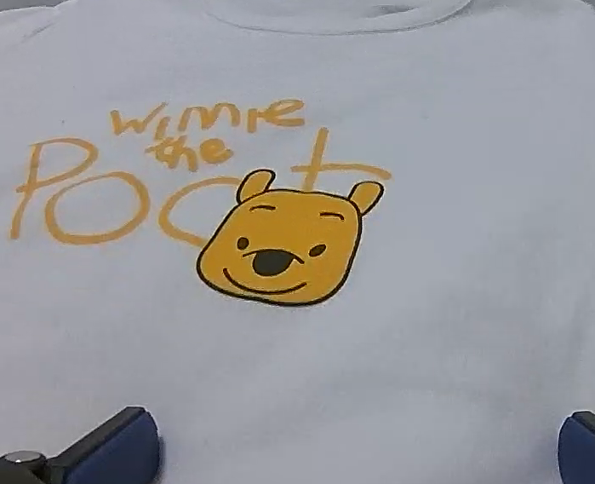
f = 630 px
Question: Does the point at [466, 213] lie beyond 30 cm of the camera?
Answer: No.

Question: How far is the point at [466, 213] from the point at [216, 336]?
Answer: 8 cm.

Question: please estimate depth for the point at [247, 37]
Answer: 29 cm.

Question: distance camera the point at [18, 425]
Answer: 15 cm.

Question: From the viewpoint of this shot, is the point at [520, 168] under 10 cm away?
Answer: No.

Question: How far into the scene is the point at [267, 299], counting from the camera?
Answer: 17 cm.

